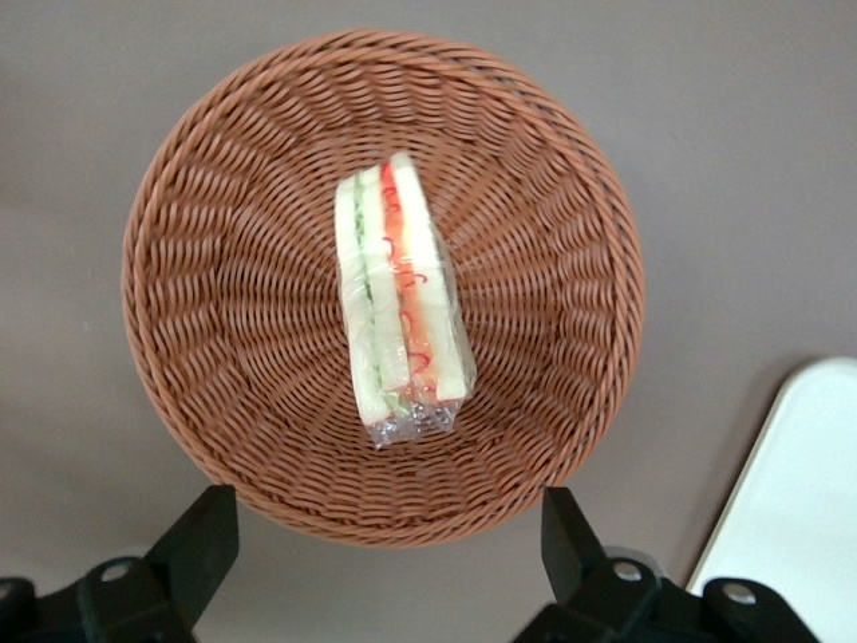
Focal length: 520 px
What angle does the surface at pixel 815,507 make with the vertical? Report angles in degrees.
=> 90
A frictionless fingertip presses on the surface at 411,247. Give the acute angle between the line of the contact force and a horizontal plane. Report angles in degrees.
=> 52
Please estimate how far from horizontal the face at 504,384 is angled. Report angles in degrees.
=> 8
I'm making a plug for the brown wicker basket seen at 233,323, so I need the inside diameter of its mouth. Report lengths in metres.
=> 0.272
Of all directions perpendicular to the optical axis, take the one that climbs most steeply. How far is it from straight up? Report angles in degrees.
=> 78
